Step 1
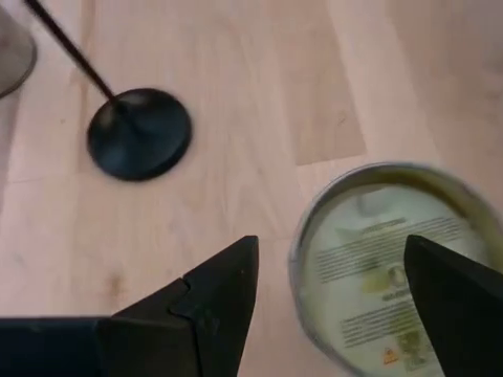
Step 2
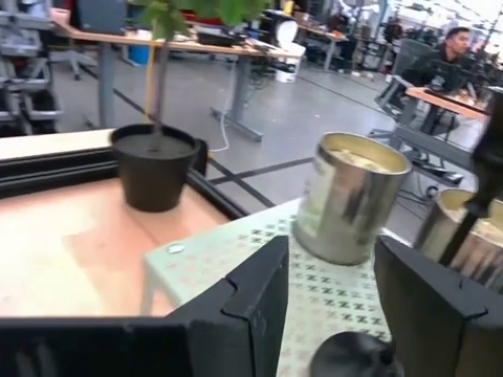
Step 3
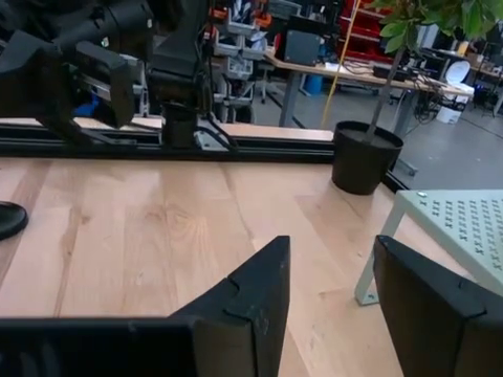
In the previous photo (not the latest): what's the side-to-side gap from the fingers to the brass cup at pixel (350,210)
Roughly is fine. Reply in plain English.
Maybe 29 millimetres right.
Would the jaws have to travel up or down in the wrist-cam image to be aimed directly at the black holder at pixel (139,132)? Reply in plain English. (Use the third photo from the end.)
Up, in its own frame.
